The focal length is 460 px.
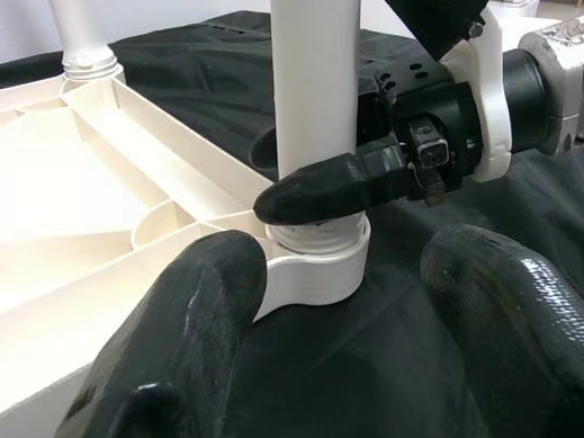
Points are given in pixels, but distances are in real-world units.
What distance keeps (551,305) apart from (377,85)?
0.513 feet

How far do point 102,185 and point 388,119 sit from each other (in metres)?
0.209

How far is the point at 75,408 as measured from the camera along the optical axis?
58mm

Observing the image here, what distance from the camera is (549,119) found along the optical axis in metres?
0.184

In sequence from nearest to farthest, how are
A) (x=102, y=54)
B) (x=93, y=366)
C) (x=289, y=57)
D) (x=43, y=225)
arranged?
1. (x=93, y=366)
2. (x=289, y=57)
3. (x=43, y=225)
4. (x=102, y=54)

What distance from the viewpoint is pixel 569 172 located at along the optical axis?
1.000ft

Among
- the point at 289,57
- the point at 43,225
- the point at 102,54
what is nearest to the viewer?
the point at 289,57

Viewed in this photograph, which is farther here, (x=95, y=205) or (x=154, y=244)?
(x=95, y=205)

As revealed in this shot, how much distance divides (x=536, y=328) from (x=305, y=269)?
0.144 metres

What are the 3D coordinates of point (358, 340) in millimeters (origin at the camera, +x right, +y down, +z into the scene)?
(30, 55, 205)

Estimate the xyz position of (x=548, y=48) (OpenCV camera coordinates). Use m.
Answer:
(0.101, -0.067, 0.177)

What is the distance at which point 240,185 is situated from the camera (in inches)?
10.07

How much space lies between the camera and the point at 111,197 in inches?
11.86

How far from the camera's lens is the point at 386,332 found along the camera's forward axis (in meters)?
0.206

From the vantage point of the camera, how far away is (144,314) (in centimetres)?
6.6

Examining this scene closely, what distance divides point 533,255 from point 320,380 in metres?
0.136

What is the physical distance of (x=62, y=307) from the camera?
17.1 cm

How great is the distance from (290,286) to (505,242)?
137 millimetres

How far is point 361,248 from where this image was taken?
208 mm

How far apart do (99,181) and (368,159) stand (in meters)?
0.216

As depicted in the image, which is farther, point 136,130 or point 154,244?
point 136,130

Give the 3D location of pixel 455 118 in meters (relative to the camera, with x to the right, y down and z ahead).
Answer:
(0.061, -0.037, 0.170)
